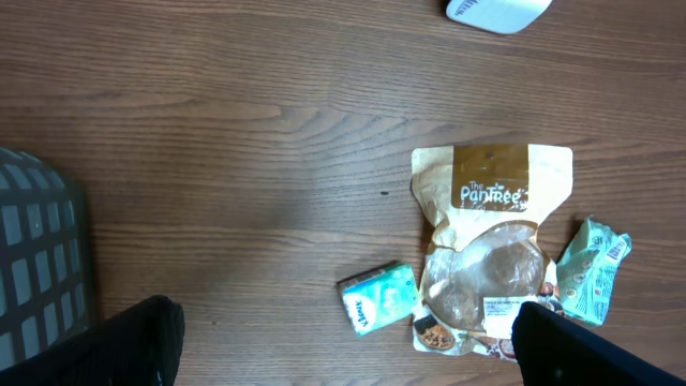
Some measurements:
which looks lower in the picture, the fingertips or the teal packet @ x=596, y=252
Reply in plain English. The fingertips are lower in the picture.
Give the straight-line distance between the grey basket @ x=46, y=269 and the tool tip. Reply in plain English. Straight-line range from the fingertips to the grey basket: 24.8 cm.
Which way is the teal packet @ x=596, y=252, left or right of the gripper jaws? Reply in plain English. To bring the tool in line with the teal packet @ x=596, y=252, nudge it right.
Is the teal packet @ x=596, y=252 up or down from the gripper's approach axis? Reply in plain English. In the gripper's frame, pointing straight at the teal packet @ x=596, y=252 requires the gripper to move down.
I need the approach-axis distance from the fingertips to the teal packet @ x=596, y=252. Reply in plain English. Projected onto the approach axis, the distance from the fingertips to the teal packet @ x=596, y=252 comes to 25.5 cm.
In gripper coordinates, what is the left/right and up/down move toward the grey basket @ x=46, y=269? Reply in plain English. In the gripper's own frame, pointing the fingers straight at the grey basket @ x=46, y=269 calls for a shift of 20.4 cm left and 7.8 cm down.
